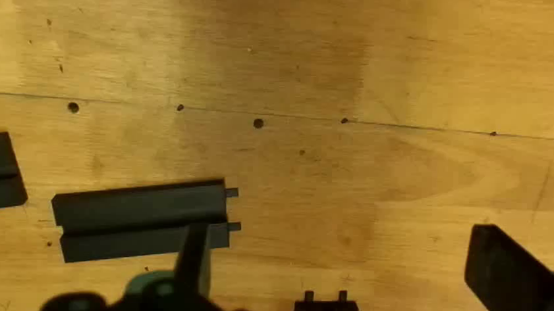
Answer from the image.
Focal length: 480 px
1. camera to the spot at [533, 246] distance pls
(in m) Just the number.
0.511
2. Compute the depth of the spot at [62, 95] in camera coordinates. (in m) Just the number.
0.400
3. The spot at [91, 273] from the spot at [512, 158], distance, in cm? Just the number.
41.9
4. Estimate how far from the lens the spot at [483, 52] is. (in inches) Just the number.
17.3
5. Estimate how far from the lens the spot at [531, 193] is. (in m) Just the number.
0.491
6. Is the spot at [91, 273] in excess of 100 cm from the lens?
no
